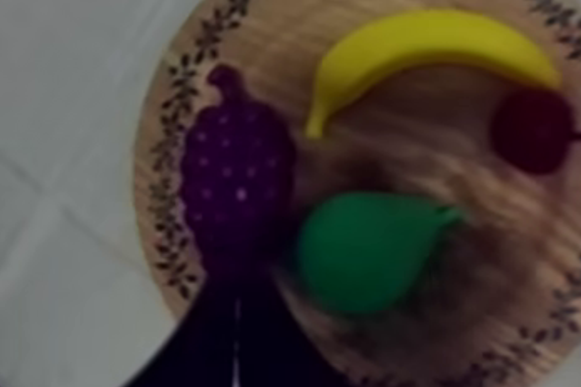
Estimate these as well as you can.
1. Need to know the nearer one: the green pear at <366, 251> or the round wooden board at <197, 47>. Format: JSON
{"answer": "green pear"}
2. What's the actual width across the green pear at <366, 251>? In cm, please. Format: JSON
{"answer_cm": 6.6}
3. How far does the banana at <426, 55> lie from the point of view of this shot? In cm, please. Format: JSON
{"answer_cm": 35.2}
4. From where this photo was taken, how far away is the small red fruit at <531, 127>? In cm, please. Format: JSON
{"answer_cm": 31.1}
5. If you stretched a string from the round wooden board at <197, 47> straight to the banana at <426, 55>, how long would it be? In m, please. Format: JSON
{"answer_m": 0.145}
